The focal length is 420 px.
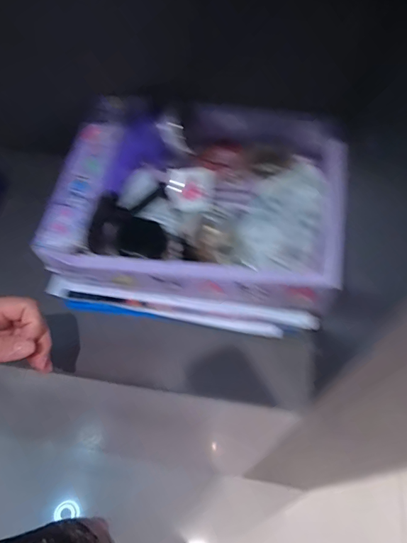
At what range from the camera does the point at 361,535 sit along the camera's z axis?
1206 mm

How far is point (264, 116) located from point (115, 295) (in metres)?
0.279

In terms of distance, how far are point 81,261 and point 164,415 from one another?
1.024m

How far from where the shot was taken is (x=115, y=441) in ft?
4.368

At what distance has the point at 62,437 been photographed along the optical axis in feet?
4.306

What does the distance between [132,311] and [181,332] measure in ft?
0.211

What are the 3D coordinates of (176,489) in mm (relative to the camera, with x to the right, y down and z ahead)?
(-84, 667, 1290)

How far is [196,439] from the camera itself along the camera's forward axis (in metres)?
1.317

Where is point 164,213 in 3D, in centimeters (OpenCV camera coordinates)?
(-4.6, -6.8, 48.9)

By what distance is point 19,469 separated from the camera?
1.278 metres

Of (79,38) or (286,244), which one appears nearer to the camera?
(79,38)

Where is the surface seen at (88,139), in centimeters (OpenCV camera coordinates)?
(-13.2, -15.2, 48.5)

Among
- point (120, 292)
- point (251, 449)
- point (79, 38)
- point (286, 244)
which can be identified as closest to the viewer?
point (79, 38)

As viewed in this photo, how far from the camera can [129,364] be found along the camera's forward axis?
1.581 feet

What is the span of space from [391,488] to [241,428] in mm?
454

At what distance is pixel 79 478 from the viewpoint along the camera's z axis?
130.3 centimetres

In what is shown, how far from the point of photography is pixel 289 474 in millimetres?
1187

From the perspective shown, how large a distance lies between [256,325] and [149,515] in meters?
1.061

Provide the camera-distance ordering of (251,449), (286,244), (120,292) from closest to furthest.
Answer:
(286,244) → (120,292) → (251,449)

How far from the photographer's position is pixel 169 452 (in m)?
1.320

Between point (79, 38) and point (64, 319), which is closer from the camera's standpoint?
point (79, 38)

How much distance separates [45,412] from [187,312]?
998mm
